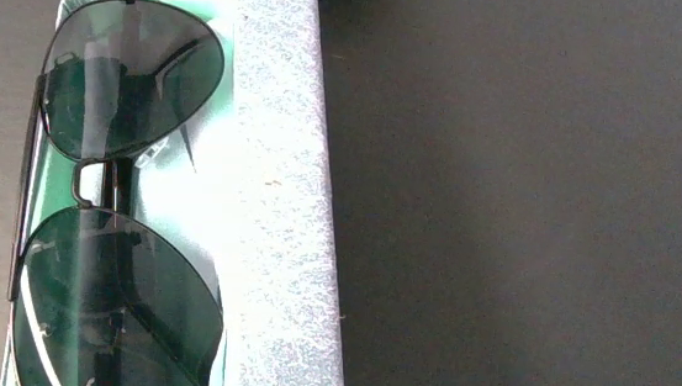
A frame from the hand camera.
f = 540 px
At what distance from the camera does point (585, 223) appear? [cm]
~19.9 centimetres
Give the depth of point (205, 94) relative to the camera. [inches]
~6.4 inches
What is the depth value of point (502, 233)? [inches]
~7.7 inches
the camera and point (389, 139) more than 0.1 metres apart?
yes
